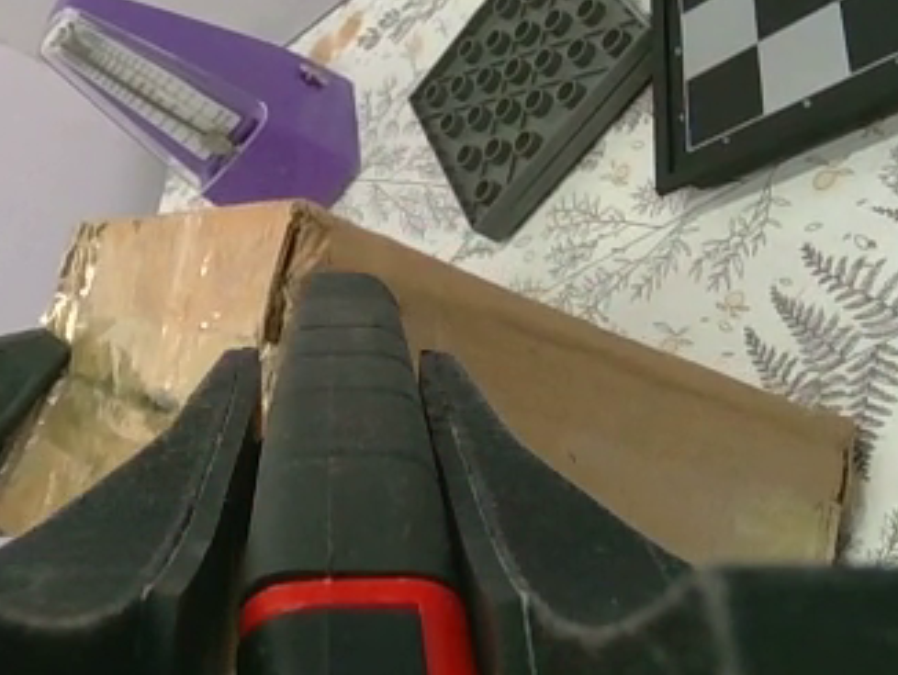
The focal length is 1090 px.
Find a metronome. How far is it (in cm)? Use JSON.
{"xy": [230, 106], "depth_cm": 68.4}
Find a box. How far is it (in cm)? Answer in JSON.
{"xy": [720, 469], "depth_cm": 30.7}
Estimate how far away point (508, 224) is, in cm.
53.9
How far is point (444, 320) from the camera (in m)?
0.265
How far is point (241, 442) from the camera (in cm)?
11.0
